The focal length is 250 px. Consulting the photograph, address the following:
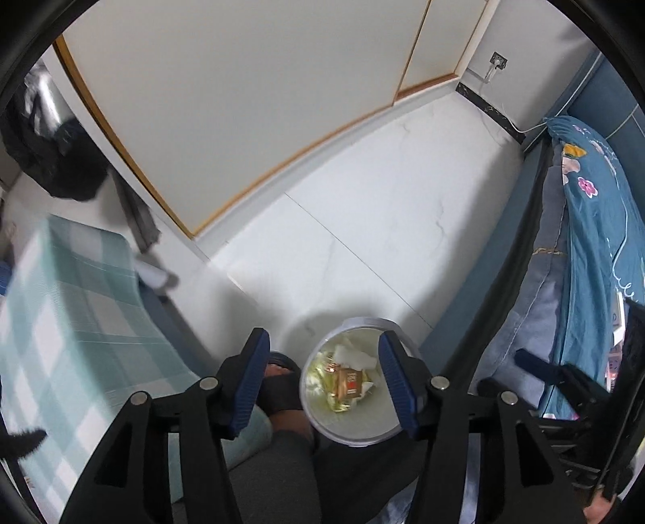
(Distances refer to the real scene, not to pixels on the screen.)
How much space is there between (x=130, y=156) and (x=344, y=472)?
60.3 centimetres

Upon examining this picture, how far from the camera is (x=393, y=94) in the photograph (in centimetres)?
68.0

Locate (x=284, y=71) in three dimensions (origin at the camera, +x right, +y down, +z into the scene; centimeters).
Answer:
(-6.9, -37.8, 34.2)

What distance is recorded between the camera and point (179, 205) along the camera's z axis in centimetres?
42.0

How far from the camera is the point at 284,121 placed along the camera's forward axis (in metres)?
0.464

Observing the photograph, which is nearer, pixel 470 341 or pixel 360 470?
pixel 360 470

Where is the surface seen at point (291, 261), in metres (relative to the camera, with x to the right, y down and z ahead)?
(-0.079, -0.036, 0.656)

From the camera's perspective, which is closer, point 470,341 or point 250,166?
point 470,341

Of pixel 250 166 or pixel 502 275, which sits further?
pixel 250 166

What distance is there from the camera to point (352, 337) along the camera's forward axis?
50.0cm

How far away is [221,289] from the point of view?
24.39 inches

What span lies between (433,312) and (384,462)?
0.461 metres

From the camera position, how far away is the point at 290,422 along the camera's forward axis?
411mm

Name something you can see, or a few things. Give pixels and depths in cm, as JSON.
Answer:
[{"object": "gold-brown packet", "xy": [349, 383], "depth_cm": 48.4}, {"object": "round white trash bin", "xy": [363, 427], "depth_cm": 35.9}, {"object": "yellow-green wrapper", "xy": [323, 381], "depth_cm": 48.4}, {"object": "black slipper", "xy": [282, 389], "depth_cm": 45.2}]

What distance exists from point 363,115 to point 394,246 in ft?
1.430

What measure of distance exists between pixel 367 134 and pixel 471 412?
37.30 inches

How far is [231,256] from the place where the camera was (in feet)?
2.122

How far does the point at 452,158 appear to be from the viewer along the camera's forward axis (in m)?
0.840
